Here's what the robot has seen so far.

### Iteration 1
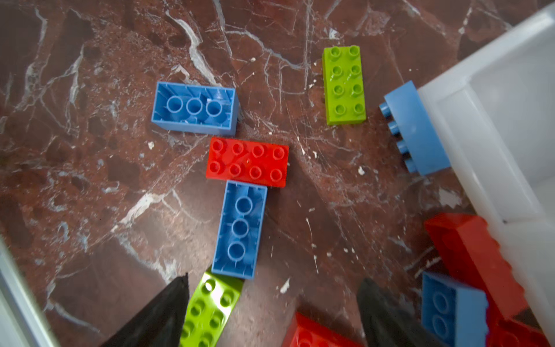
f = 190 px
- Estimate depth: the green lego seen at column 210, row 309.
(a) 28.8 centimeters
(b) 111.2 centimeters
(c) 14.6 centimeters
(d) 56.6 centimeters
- (c) 14.6 centimeters

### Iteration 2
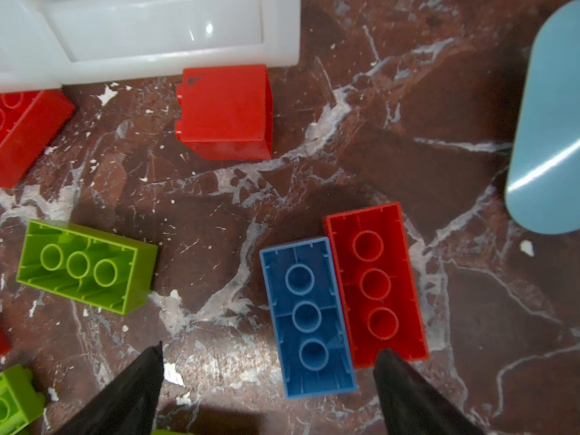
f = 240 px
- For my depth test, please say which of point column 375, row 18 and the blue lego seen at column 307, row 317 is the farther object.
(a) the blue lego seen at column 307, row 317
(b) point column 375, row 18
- (b) point column 375, row 18

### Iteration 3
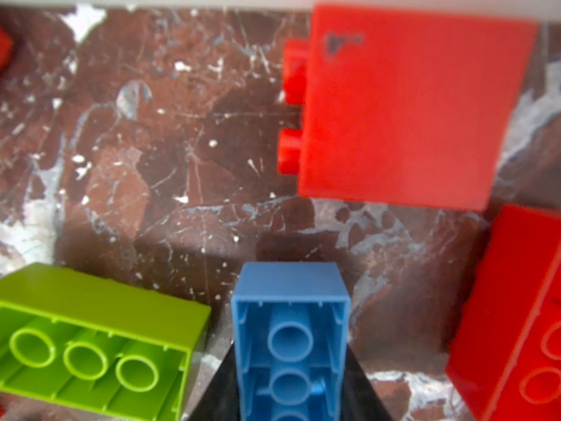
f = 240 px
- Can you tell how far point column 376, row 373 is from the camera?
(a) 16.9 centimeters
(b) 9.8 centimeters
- (b) 9.8 centimeters
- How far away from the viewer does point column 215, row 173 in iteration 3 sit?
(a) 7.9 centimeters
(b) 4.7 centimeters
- (a) 7.9 centimeters
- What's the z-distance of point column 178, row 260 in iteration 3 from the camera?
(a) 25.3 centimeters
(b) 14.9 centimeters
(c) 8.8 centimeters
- (c) 8.8 centimeters
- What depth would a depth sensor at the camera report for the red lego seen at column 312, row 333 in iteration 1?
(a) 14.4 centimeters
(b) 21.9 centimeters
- (a) 14.4 centimeters
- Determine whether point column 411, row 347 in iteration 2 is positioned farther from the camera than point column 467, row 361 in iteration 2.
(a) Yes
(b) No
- (b) No
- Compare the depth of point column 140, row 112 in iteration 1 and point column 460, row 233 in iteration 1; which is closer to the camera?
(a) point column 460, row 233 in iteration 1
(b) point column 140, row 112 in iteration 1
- (a) point column 460, row 233 in iteration 1
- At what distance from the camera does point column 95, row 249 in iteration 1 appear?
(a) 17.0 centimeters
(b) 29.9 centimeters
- (a) 17.0 centimeters
